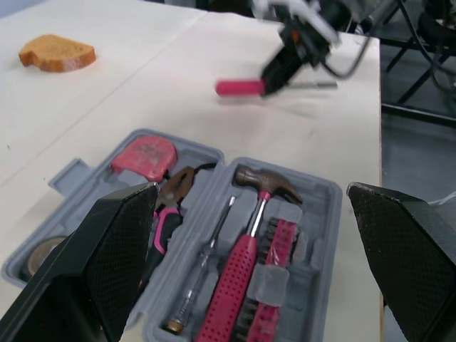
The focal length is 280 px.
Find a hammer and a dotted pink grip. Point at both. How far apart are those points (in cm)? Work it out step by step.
Hammer: at (269, 184), depth ≈ 28.6 cm
Dotted pink grip: at (233, 283), depth ≈ 22.0 cm
Gap across the image ≈ 8.3 cm
Depth gap = 28.6 - 22.0 = 6.6 cm
Total distance = sqrt(gap across the image^2 + depth gap^2) = sqrt(8.3^2 + 6.6^2) = 10.6 cm
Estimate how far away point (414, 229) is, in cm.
6.8
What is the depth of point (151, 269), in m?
0.229
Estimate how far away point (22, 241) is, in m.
0.248
